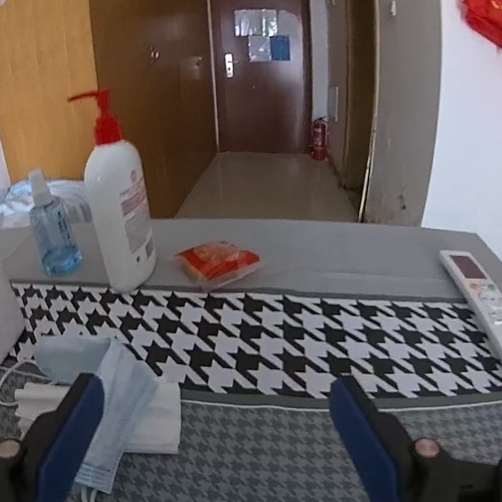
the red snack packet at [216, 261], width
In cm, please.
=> roughly 7 centimeters
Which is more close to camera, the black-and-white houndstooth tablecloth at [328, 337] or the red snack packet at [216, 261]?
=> the black-and-white houndstooth tablecloth
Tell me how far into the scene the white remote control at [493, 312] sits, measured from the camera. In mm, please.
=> roughly 246 millimeters
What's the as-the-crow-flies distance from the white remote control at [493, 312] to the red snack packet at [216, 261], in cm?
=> roughly 28 centimeters
